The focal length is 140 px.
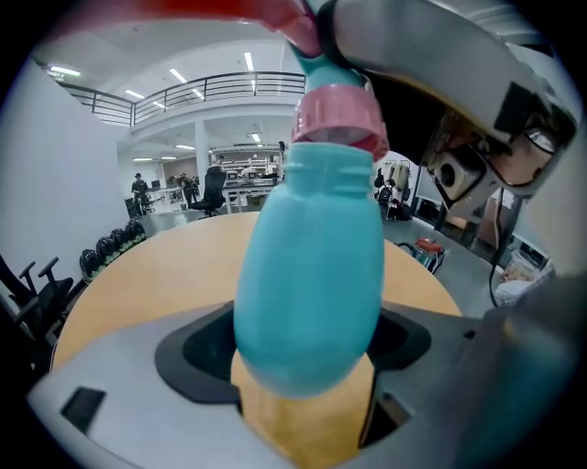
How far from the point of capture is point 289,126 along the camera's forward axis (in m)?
3.455

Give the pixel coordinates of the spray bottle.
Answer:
(311, 275)
